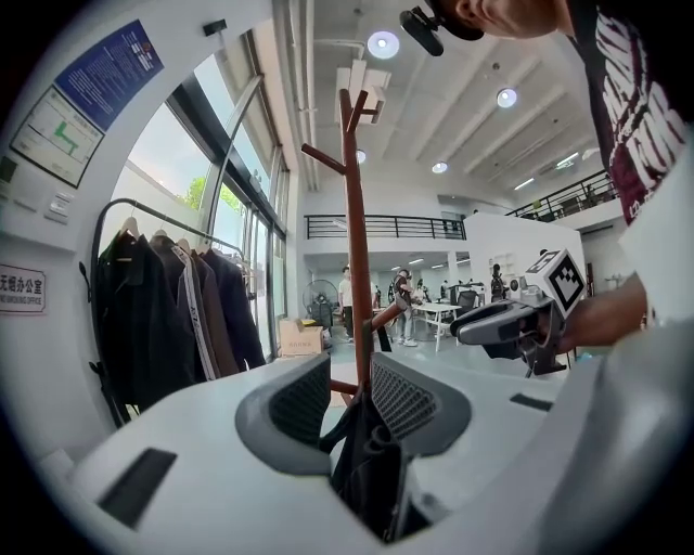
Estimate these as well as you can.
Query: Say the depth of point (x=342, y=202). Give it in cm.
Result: 507.8
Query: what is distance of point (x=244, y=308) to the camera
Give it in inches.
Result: 29.3
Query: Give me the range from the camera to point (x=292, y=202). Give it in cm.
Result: 388.1
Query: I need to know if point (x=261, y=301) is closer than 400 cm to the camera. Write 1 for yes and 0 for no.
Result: 1
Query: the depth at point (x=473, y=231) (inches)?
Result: 201.4
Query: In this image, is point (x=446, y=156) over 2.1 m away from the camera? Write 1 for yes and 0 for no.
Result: 1
